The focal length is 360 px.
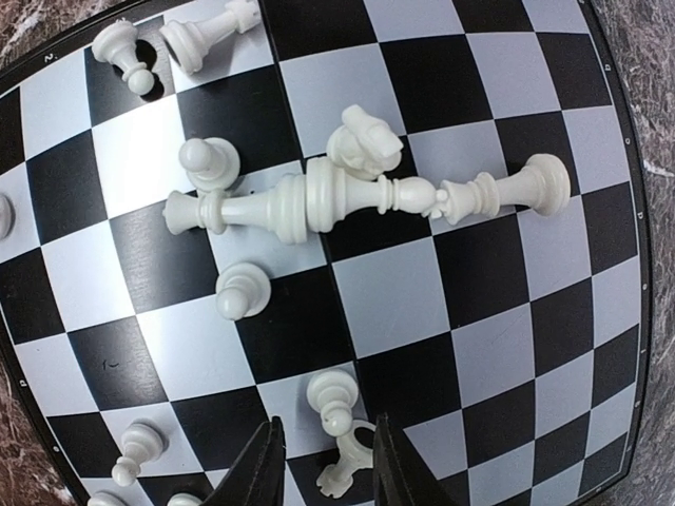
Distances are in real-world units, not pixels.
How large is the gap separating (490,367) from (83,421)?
5.99 inches

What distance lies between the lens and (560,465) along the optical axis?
0.12 metres

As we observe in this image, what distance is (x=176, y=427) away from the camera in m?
0.11

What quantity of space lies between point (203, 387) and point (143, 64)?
10.3 cm

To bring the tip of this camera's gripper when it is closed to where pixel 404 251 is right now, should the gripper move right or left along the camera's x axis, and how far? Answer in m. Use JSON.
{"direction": "right", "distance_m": 0.023}

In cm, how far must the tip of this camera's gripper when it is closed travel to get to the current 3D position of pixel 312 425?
1.9

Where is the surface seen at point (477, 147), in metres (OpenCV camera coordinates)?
(0.047, -0.034, 0.105)

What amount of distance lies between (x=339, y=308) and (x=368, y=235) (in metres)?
0.02

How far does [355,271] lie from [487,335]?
2.02 inches

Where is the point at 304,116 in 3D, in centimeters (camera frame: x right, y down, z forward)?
(-0.7, -4.0, 10.1)

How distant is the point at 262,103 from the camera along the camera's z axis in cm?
9.9

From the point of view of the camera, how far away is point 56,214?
98mm

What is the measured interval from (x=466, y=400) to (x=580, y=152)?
0.327 feet

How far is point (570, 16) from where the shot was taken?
102 mm

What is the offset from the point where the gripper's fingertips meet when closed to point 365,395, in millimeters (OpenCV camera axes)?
(12, -6, 17)

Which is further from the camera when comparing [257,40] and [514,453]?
[514,453]

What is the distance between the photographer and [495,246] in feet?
0.36

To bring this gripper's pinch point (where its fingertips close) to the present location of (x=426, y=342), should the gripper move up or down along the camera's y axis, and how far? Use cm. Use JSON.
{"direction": "up", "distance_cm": 2.4}

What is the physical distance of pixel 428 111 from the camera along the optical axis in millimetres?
103

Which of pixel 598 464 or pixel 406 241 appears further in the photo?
pixel 598 464

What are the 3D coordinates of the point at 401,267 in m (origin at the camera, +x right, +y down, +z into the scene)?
(0.022, 0.004, 0.107)

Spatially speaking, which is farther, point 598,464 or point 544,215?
point 598,464

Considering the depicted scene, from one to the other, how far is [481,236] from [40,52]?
17.2 cm

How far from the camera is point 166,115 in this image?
9.8 cm

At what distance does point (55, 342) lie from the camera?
10.2cm
